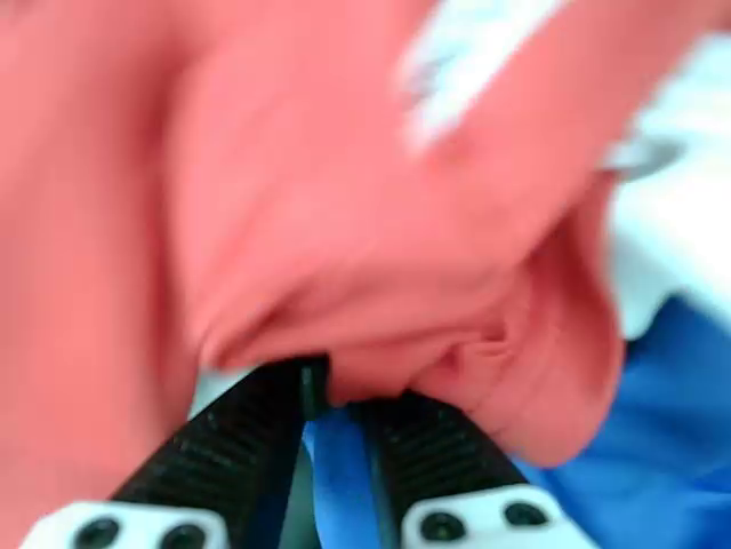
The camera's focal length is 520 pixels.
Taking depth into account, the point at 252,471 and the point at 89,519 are 24 mm apart.
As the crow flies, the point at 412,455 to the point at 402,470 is 4 mm.
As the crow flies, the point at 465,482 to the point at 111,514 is 53 mm.
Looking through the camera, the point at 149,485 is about 81 mm away.
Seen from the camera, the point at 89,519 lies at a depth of 73 mm.
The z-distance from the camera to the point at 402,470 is 85 mm.
